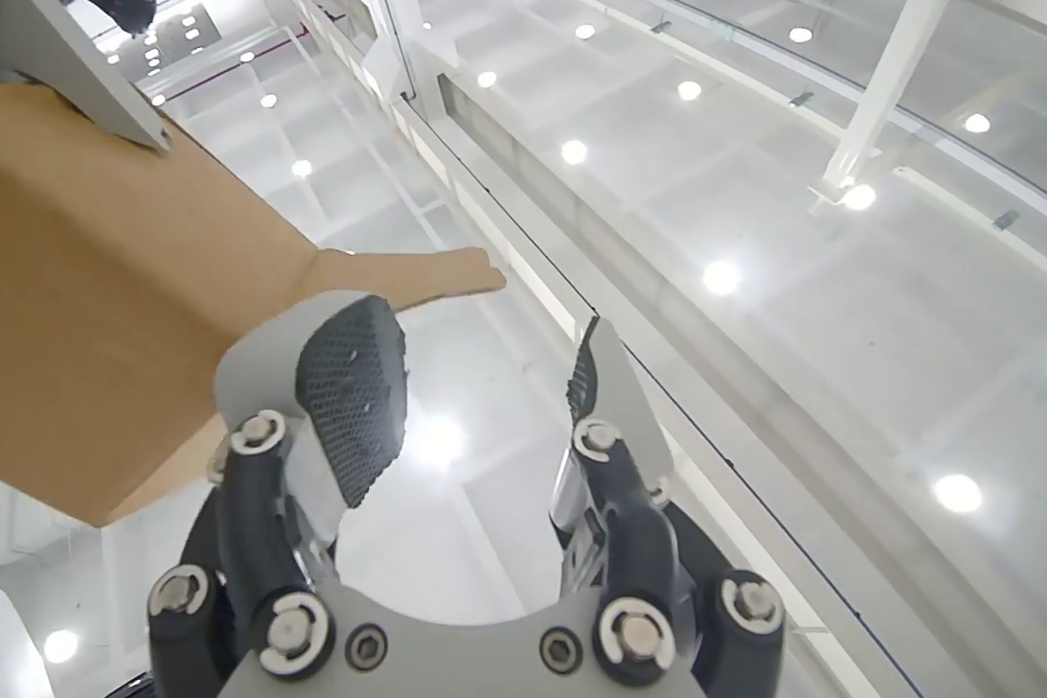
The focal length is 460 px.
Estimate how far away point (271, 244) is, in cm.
13.6
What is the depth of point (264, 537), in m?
0.070
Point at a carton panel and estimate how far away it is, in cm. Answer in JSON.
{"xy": [35, 271], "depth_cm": 8.2}
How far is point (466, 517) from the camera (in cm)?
428.4
